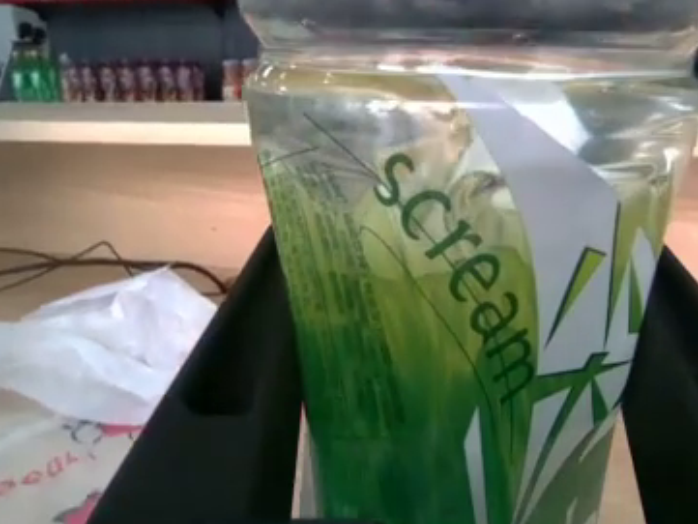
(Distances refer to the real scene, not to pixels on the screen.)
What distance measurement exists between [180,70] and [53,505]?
86.80 inches

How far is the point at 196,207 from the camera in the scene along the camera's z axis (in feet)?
2.325

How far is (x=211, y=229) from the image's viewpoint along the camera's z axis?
2.330 ft

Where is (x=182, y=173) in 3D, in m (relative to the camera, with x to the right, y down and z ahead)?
(-0.178, -0.097, 0.700)

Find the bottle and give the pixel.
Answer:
(470, 267)

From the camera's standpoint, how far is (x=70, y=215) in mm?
768

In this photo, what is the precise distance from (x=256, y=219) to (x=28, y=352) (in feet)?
0.865

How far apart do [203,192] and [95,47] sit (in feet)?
6.839

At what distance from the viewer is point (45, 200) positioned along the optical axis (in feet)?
2.533

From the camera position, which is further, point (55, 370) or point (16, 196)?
point (16, 196)

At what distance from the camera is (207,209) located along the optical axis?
2.310 ft

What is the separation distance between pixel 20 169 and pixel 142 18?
5.998 ft

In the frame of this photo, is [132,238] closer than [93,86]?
Yes

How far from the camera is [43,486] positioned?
0.433 metres

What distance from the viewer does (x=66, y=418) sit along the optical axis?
1.575 ft

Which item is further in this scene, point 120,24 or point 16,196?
point 120,24

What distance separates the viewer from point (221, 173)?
2.247ft

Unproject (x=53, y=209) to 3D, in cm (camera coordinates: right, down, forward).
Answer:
(-34.5, -6.2, 77.3)
